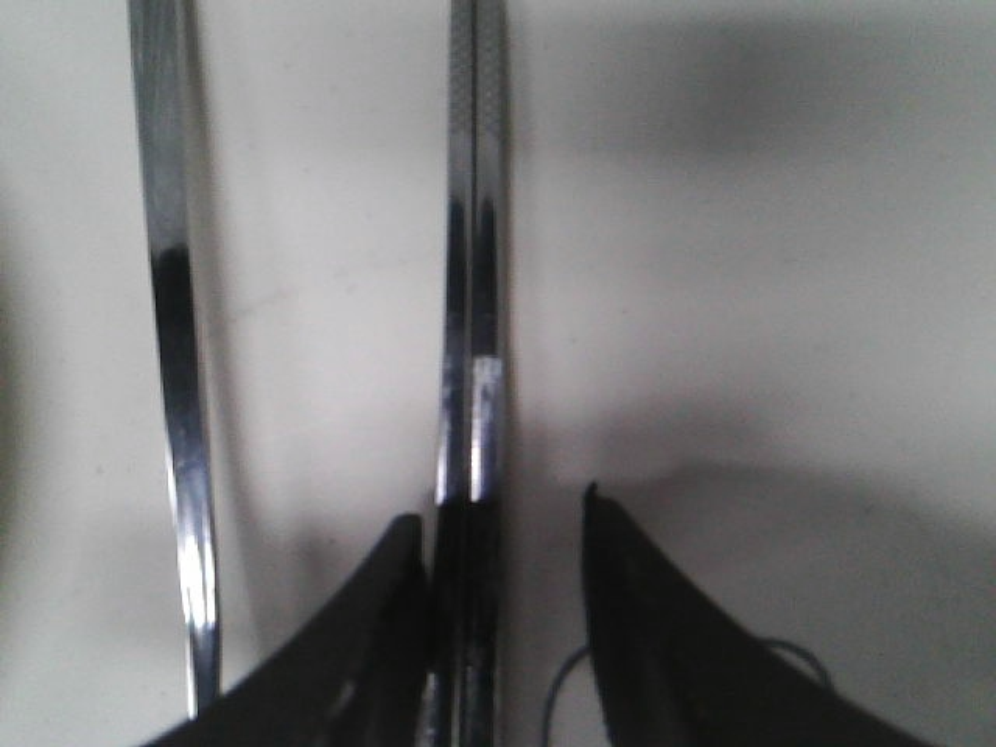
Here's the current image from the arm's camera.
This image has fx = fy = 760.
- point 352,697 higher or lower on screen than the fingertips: lower
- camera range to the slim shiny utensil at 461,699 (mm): 125
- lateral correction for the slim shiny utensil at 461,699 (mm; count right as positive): -8
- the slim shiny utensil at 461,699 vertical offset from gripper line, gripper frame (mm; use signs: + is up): -25
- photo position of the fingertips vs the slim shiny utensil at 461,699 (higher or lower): higher
